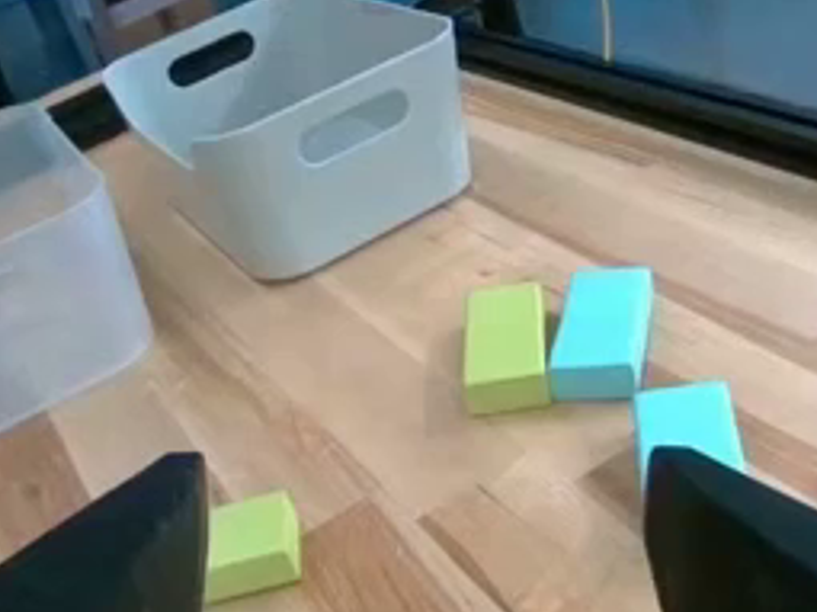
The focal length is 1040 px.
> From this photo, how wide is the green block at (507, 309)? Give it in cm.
2.9
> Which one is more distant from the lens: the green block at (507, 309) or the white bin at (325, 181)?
white bin
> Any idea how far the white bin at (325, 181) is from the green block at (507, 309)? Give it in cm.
12.0
